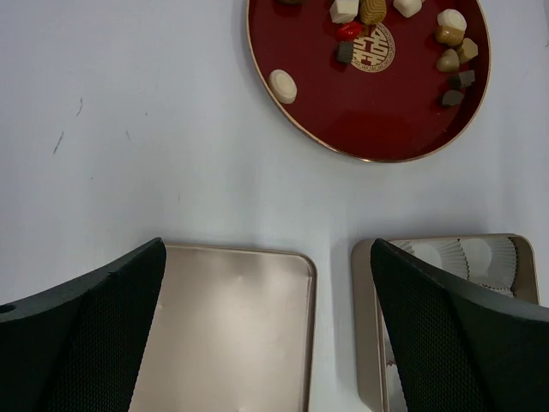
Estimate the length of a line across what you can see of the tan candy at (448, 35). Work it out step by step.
Real span ≈ 3.4 cm
Edge pixels: (435, 31), (461, 40)
Apparent span = sqrt((461 - 435)^2 + (40 - 31)^2) = 28 px
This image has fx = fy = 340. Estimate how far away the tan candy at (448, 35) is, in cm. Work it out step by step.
Depth = focal length * real span / apparent span = 340 * 3.4 / 28 = 41.3 cm
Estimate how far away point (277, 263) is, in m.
0.35
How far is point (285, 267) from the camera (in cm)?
35.6
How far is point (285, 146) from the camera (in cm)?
37.1
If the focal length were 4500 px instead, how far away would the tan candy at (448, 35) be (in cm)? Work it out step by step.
Depth = focal length * real span / apparent span = 4500 * 3.4 / 28 = 546.4 cm
